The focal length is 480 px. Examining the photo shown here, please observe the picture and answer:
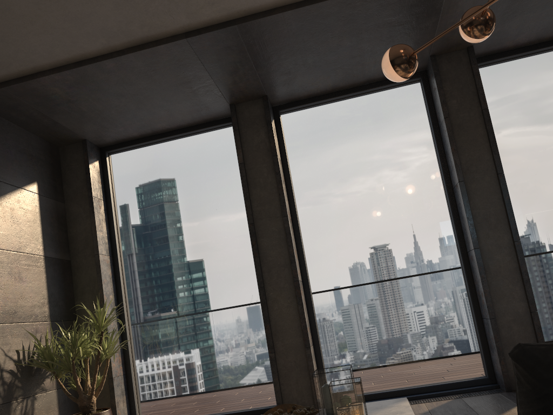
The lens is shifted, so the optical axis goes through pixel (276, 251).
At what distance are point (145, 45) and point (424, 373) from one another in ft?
11.8

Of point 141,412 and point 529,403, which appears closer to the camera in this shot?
point 529,403

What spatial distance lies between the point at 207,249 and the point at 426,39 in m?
2.77

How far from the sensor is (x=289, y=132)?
4809 millimetres

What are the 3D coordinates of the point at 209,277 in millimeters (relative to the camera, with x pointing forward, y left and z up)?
(4786, 675, -263)

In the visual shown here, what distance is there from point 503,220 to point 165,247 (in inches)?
126

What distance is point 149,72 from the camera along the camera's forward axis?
3.87 meters

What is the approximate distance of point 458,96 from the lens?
4282 millimetres

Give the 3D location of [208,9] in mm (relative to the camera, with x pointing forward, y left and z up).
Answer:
(3300, 473, 1672)

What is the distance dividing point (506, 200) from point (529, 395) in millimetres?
3800

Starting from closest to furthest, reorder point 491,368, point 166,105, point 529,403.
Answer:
point 529,403
point 491,368
point 166,105

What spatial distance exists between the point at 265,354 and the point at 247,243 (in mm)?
1097

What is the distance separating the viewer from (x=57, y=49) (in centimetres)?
346

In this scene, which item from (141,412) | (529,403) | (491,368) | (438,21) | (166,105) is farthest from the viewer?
(141,412)

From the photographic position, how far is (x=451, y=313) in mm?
4338

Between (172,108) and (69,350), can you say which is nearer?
(69,350)

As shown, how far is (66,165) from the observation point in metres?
4.92

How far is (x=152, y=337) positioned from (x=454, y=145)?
11.2 feet

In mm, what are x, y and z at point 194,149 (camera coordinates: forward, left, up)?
(4973, 859, 1056)

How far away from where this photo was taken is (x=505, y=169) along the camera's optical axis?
4.40 meters

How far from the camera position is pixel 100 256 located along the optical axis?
4.72 metres

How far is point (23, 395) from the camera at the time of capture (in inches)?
150

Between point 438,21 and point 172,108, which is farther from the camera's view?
point 172,108
